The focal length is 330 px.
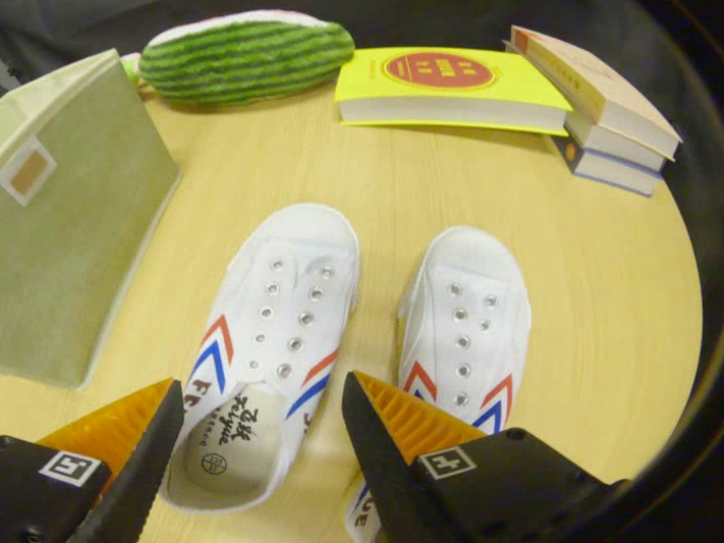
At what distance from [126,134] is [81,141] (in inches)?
2.10

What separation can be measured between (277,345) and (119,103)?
0.237 m

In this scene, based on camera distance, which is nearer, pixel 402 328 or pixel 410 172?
pixel 402 328

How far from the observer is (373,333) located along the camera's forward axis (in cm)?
22.0

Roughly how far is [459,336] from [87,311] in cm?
26.3

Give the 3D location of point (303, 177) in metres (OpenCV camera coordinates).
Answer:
(-0.052, -0.101, 0.295)

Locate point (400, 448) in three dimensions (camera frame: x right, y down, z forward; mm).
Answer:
(18, 65, 92)

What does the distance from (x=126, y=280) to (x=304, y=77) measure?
1.086 feet

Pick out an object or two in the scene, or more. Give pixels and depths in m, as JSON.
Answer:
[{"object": "worktop", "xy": [494, 216], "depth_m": 0.276}]

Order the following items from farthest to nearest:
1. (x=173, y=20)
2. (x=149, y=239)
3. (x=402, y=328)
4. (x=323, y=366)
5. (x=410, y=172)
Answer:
(x=173, y=20) → (x=410, y=172) → (x=149, y=239) → (x=402, y=328) → (x=323, y=366)

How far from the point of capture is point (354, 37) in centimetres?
46.8

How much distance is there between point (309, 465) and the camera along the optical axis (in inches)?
6.86

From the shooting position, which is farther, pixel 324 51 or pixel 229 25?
pixel 324 51

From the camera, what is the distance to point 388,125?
345 millimetres

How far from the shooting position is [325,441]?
7.27 inches

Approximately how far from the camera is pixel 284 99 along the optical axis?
375 mm

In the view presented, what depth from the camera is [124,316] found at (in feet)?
0.707

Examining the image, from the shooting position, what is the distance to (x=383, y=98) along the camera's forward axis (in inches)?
12.11
